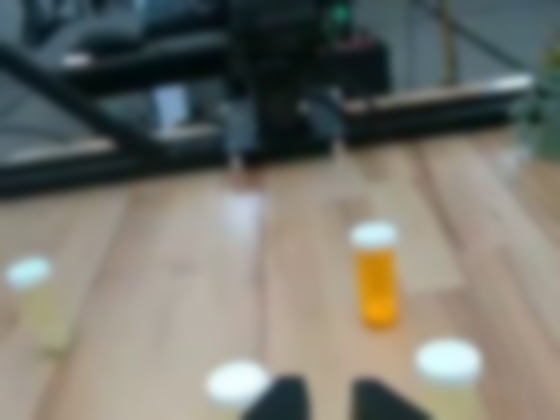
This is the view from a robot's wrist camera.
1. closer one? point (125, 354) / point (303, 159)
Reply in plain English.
Going with point (125, 354).
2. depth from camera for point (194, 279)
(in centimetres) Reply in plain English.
51.9 centimeters or so.
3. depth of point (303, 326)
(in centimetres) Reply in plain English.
43.8 centimeters from the camera.
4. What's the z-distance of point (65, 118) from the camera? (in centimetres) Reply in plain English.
Close to 84.6 centimeters.
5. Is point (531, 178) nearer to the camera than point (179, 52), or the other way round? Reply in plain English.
I'd say point (531, 178).
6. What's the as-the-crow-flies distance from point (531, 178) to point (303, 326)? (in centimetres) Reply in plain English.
Around 27.5 centimeters, point to point.
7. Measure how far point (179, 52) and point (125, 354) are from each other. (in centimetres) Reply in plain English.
It comes to 51.8 centimeters.
